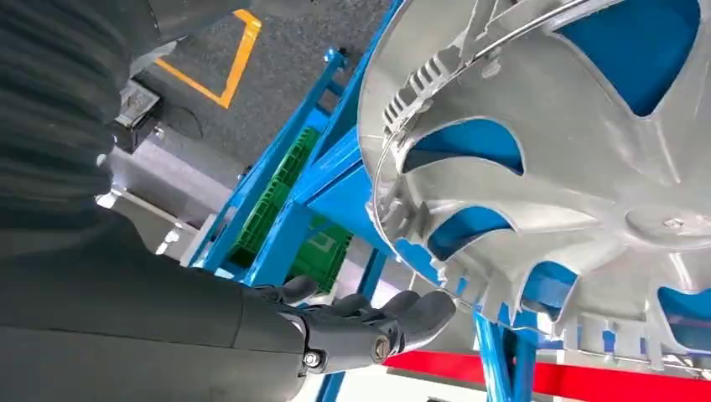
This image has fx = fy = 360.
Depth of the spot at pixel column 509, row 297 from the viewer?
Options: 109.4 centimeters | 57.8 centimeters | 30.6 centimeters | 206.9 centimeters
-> 30.6 centimeters
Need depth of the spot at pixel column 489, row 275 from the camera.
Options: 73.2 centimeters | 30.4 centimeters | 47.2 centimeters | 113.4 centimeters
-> 30.4 centimeters
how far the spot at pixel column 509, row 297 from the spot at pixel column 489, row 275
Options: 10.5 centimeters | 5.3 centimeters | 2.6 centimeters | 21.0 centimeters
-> 2.6 centimeters
